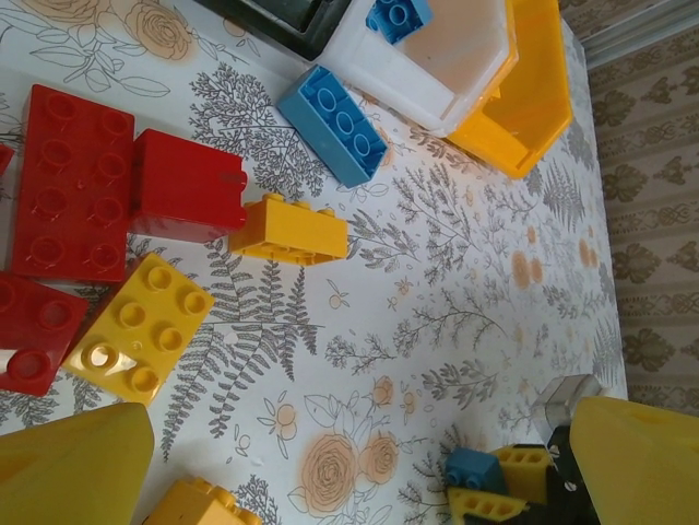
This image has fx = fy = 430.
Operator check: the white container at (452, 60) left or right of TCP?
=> right
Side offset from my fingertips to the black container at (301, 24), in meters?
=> 0.027 meters left
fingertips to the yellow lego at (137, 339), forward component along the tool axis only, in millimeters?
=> ~52 millimeters
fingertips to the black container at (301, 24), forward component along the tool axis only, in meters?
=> ~0.166 meters
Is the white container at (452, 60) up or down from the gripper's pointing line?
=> up
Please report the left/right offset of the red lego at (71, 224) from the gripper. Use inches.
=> 3.7 inches left
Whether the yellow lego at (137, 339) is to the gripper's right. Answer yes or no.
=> no
